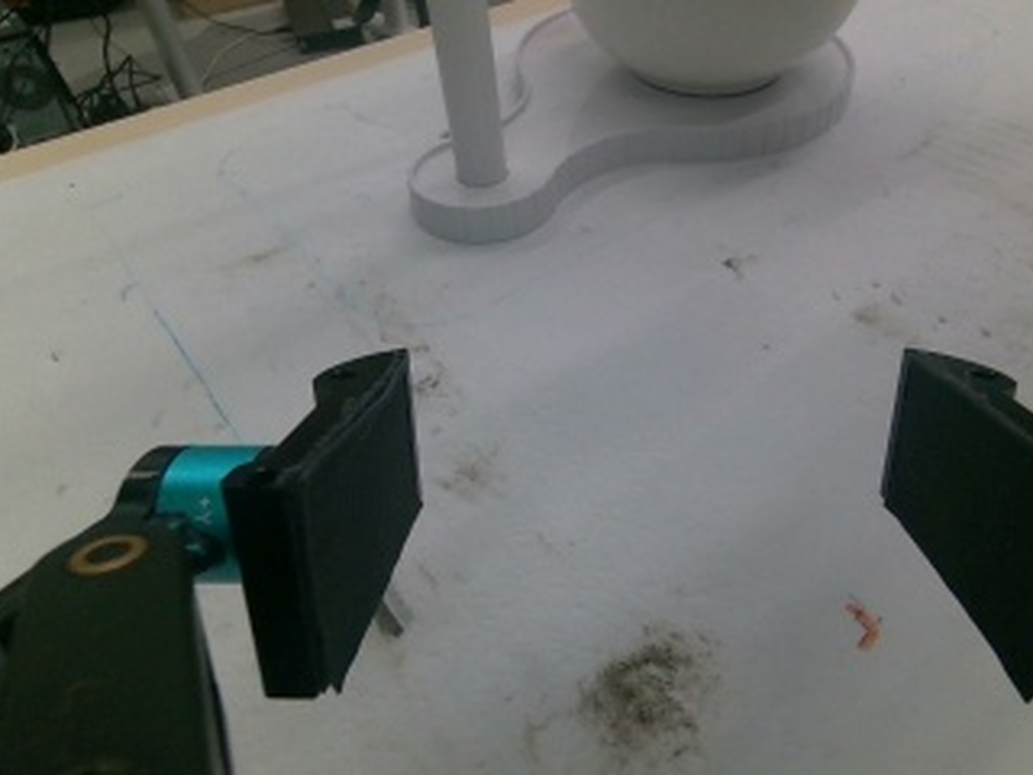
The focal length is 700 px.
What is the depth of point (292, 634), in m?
0.073
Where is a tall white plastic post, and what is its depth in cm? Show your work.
Position in the image: (469, 69)
Opposite edges: (442, 95), (494, 89)
Apparent size = sqrt((494 - 442)^2 + (95 - 89)^2) = 52 px
Real size: about 1.8 cm
Distance from the camera = focal length * real size / apparent size = 700 * 1.8 / 52 = 24.2 cm
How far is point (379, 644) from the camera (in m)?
0.159
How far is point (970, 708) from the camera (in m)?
0.149
